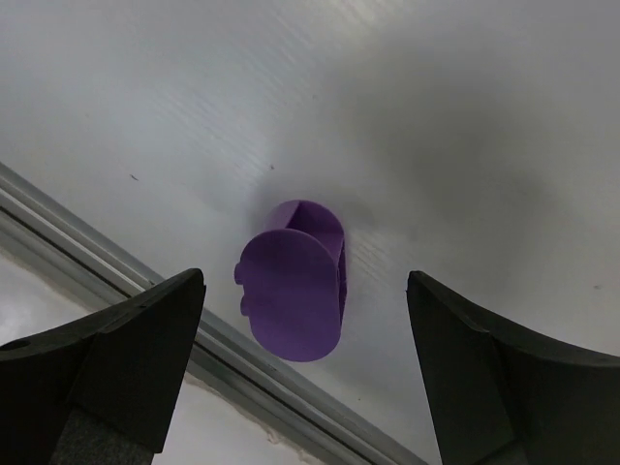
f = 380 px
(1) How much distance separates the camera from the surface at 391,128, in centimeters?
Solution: 15 cm
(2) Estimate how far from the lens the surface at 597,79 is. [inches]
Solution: 5 in
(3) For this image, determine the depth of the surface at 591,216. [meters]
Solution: 0.15 m
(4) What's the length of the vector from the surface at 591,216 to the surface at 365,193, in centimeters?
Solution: 9 cm
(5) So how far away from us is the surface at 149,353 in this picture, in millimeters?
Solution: 104 mm
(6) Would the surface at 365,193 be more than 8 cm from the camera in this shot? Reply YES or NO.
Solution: YES
